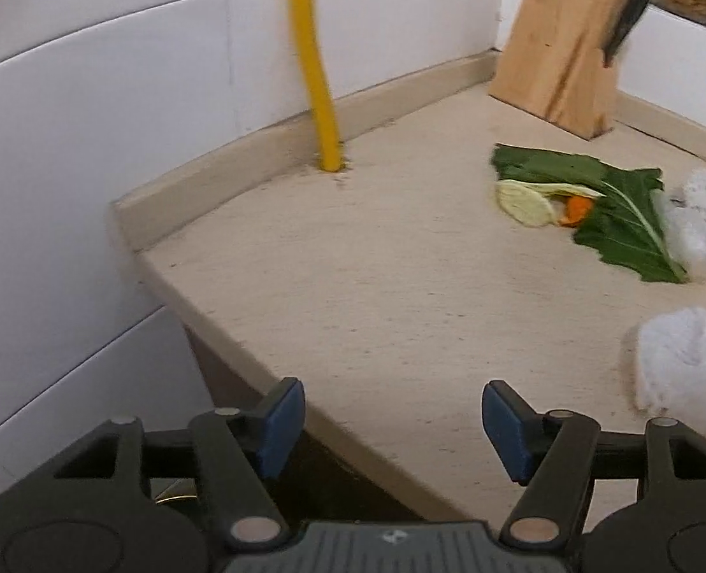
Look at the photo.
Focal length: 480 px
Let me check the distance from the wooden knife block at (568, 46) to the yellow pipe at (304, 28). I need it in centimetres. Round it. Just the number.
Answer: 31
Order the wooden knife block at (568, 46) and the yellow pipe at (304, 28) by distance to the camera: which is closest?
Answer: yellow pipe
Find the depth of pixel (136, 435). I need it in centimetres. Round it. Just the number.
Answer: 9
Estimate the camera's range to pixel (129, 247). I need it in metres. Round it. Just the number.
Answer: 0.35
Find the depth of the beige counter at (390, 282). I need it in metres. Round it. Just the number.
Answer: 0.31
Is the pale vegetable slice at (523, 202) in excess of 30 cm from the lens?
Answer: Yep
